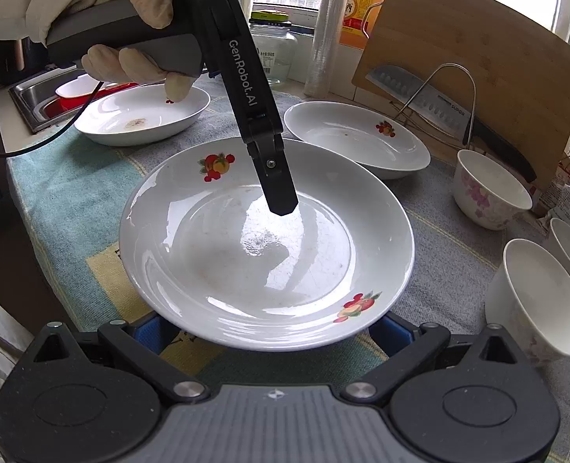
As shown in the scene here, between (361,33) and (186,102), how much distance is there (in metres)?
0.350

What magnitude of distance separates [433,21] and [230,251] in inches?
17.78

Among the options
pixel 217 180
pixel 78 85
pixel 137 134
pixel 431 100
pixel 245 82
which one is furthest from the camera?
pixel 78 85

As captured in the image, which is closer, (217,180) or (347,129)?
(217,180)

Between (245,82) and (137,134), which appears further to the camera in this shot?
(137,134)

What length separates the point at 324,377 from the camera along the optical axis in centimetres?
14.9

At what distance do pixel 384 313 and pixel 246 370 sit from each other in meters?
0.082

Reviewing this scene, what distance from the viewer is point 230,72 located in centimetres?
11.5

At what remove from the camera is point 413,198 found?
0.969ft

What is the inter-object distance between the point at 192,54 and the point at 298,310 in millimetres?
168

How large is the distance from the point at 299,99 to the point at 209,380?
1.462 feet

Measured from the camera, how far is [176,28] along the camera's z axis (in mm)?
139

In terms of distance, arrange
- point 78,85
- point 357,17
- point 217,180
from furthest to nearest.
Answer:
point 78,85
point 357,17
point 217,180

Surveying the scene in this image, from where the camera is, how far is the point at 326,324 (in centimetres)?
12.5

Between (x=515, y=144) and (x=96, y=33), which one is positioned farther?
(x=515, y=144)

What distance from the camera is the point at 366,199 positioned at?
0.188 m

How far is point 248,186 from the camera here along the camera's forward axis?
204mm

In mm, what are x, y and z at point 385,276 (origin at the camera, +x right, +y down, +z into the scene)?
(52, 23, 143)

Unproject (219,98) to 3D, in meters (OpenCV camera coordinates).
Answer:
(-0.104, -0.213, 0.425)

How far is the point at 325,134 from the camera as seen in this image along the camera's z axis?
1.193 feet

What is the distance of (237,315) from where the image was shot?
0.450 ft

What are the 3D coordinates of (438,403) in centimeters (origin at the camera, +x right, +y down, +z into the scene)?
(3.2, 3.5, 4.7)

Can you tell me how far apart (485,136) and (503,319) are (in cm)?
28.6
